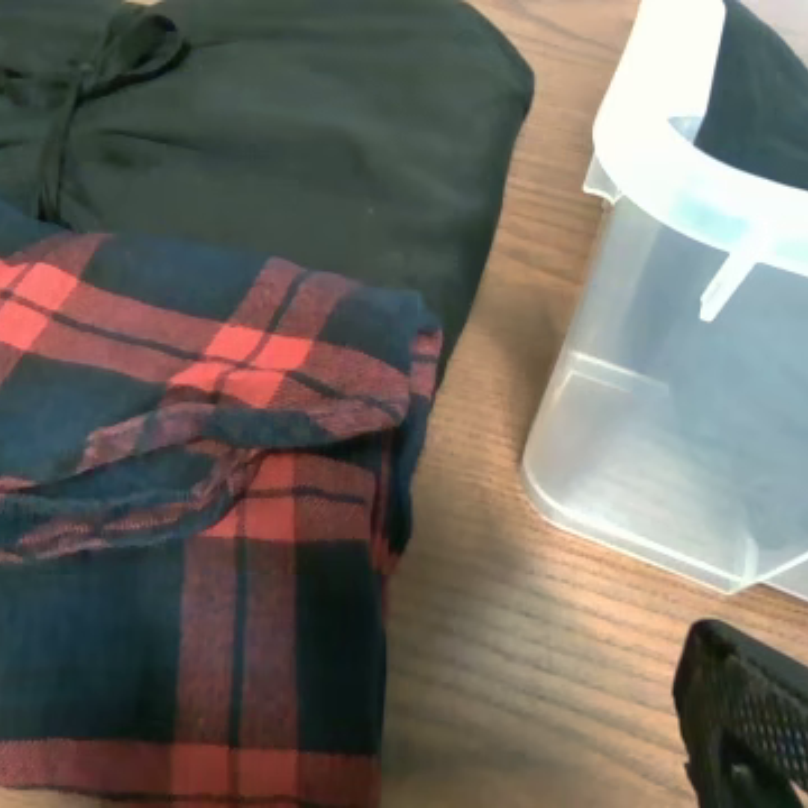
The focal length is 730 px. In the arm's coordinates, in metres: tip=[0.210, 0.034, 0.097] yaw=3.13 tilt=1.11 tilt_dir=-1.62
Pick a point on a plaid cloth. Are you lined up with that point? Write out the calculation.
Plaid cloth: pixel (81, 467)
Going straight down, the gripper lands at: (281, 786)
Error right in the picture ≈ -0.055 m
Error up in the picture ≈ 0.070 m
Picture right, in the arm's axes = (cos(yaw), sin(yaw)) = (cos(3.13), sin(3.13)) = (-1.000, 0.012)
Picture up, in the arm's axes = (-sin(yaw), cos(yaw)) = (-0.012, -1.000)
Move = error right × picture right + error up × picture up = -0.055 × (-1.000, 0.012) + 0.070 × (-0.012, -1.000) = (0.054, -0.071) m
New position = tip + move = (0.210, 0.034) + (0.054, -0.071) = (0.264, -0.037) m
Length of the move = √(0.054² + (-0.071)²) = 0.089 m
Lined up (within 0.02 m)? 0.089 ≥ 0.02, so no
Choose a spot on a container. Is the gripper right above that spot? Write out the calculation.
Container: pixel (782, 429)
Going straight down, the gripper lands at: (281, 786)
Error right in the picture ≈ 0.106 m
Error up in the picture ≈ 0.062 m
Picture right, in the arm's axes = (cos(yaw), sin(yaw)) = (cos(3.13), sin(3.13)) = (-1.000, 0.012)
Picture up, in the arm's axes = (-sin(yaw), cos(yaw)) = (-0.012, -1.000)
Move = error right × picture right + error up × picture up = 0.106 × (-1.000, 0.012) + 0.062 × (-0.012, -1.000) = (-0.107, -0.061) m
New position = tip + move = (0.210, 0.034) + (-0.107, -0.061) = (0.103, -0.027) m
Length of the move = √((-0.107)² + (-0.061)²) = 0.123 m
Lined up (within 0.02 m)? 0.123 ≥ 0.02, so no
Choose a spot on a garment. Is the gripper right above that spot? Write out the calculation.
Garment: pixel (288, 126)
Going straight down, the gripper lands at: (281, 786)
Error right in the picture ≈ -0.006 m
Error up in the picture ≈ 0.216 m
Picture right, in the arm's axes = (cos(yaw), sin(yaw)) = (cos(3.13), sin(3.13)) = (-1.000, 0.012)
Picture up, in the arm's axes = (-sin(yaw), cos(yaw)) = (-0.012, -1.000)
Move = error right × picture right + error up × picture up = -0.006 × (-1.000, 0.012) + 0.216 × (-0.012, -1.000) = (0.003, -0.216) m
New position = tip + move = (0.210, 0.034) + (0.003, -0.216) = (0.213, -0.182) m
Length of the move = √(0.003² + (-0.216)²) = 0.216 m
Lined up (within 0.02 m)? 0.216 ≥ 0.02, so no
